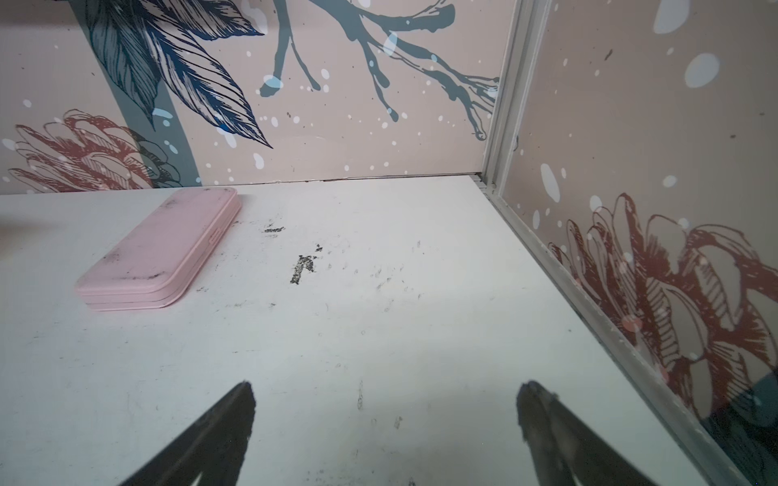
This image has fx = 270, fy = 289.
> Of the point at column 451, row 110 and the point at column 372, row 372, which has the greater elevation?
The point at column 451, row 110 is higher.
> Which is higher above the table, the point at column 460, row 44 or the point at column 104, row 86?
The point at column 460, row 44 is higher.
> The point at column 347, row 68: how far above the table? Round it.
Its height is 16 cm.
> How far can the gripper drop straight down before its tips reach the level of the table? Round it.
The drop is 12 cm.
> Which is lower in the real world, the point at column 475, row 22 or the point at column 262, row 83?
It's the point at column 262, row 83.
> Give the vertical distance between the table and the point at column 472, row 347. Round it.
Its height is 0 cm.
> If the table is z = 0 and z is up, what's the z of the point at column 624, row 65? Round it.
Its height is 19 cm.
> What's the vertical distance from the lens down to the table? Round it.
The camera is at 22 cm.
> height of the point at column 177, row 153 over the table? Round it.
Its height is 4 cm.
